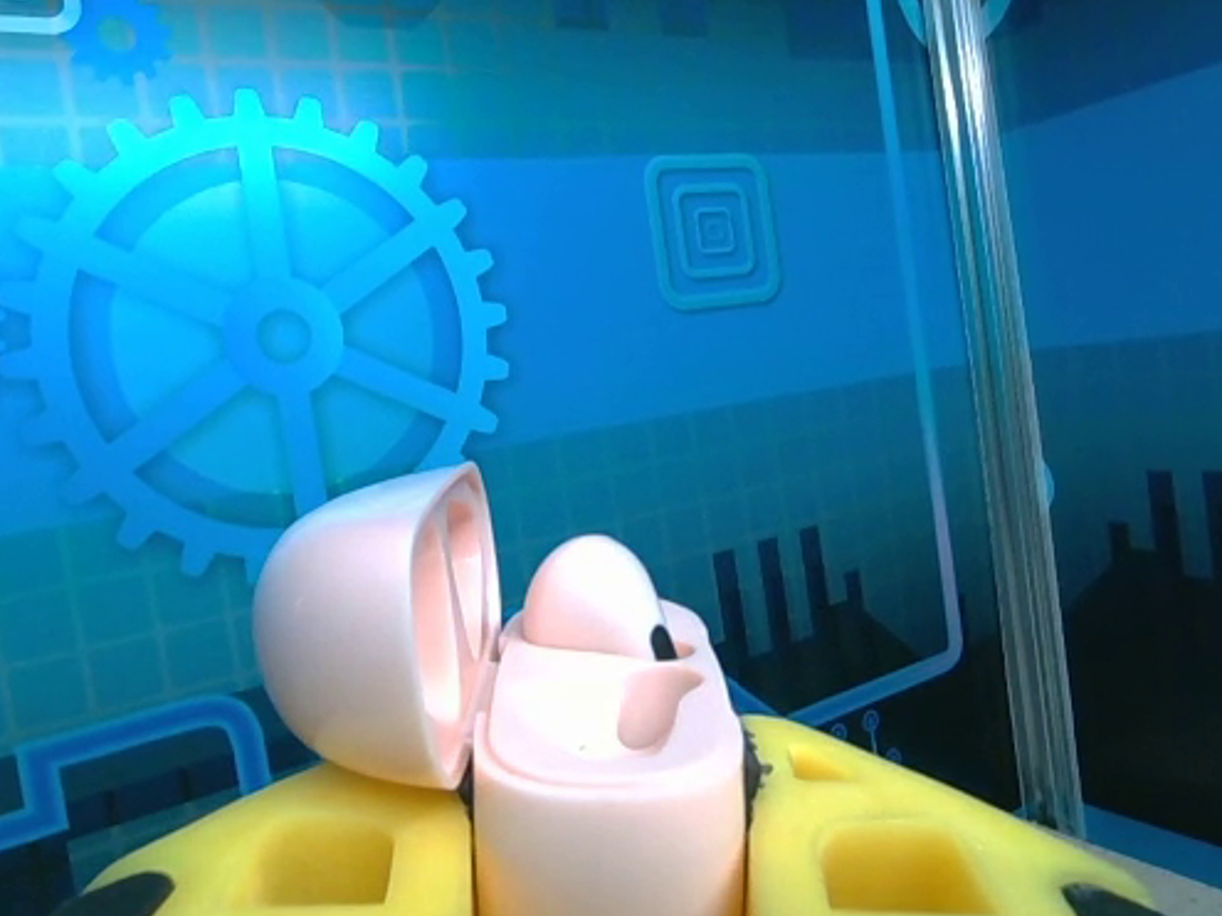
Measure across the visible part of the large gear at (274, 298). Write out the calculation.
True span ≈ 27.9 cm
Edge pixels: (31, 433), (452, 200)
Span in pixels = √((452 − 31)² + (433 − 200)²) = 481 px
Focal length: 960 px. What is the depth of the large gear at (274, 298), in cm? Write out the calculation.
Distance = focal length × true span / span in pixels = 960 × 27.9 / 481 = 55.7 cm
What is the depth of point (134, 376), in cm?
52.4
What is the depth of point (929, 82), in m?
0.846
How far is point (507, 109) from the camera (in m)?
0.645
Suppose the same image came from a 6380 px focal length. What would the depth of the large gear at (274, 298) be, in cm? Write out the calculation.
Distance = focal length × true span / span in pixels = 6380 × 27.9 / 481 = 370.1 cm
